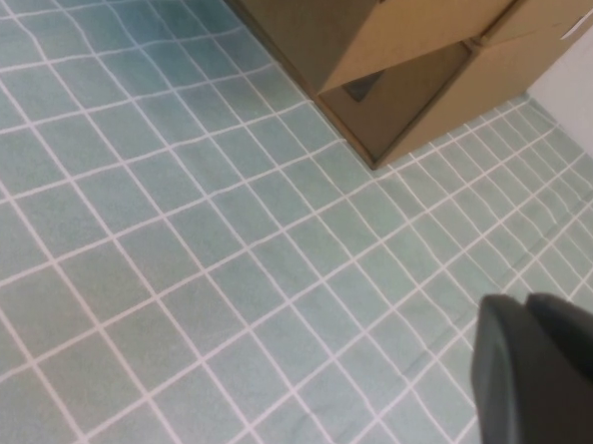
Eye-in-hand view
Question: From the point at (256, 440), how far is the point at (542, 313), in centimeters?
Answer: The distance is about 27.0cm.

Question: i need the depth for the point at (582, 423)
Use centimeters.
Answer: Approximately 4.5cm.

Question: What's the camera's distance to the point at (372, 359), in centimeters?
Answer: About 40.9cm.

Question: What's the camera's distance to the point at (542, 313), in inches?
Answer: Maybe 3.9in.

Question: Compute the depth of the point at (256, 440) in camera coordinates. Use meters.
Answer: About 0.338m.

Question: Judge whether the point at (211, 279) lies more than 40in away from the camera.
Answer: no

